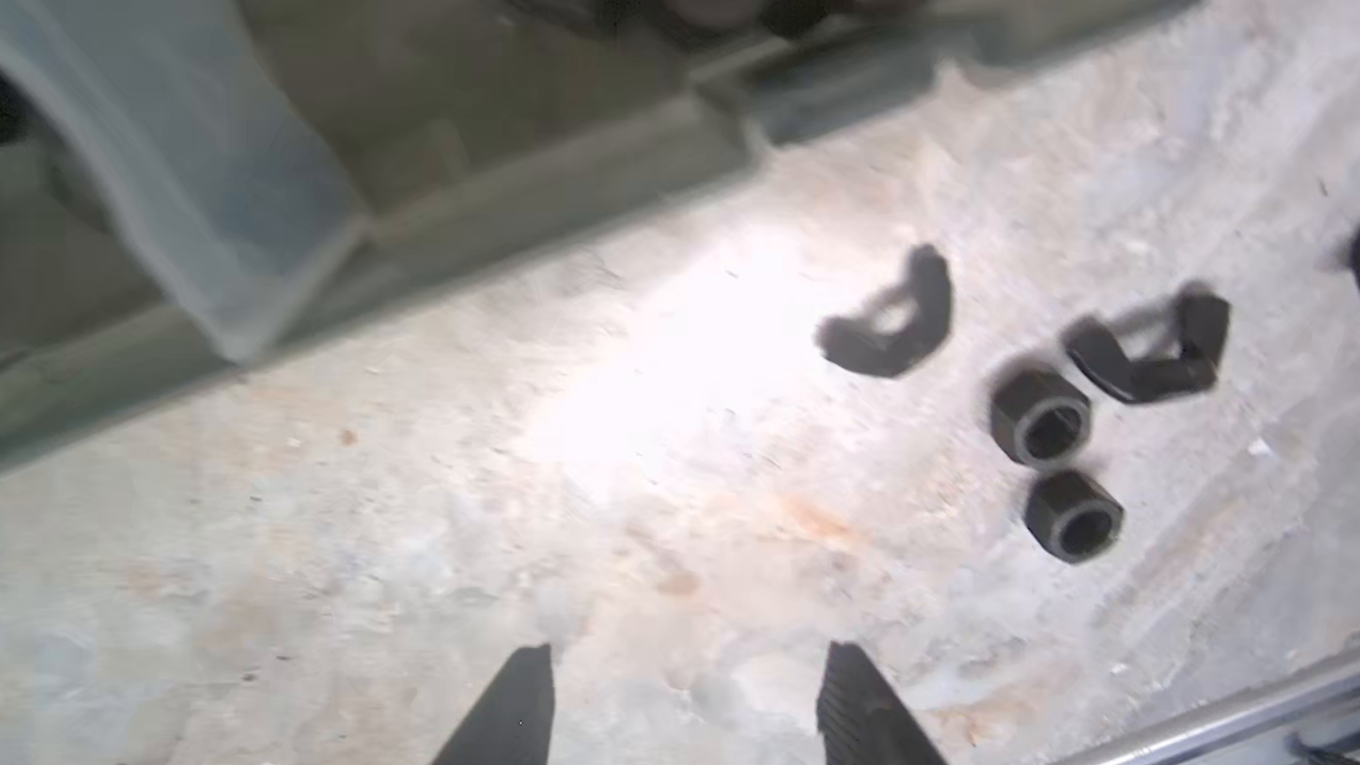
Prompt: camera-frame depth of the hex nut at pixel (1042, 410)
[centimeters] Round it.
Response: 17cm.

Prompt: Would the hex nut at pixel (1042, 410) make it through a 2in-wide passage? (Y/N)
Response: Y.

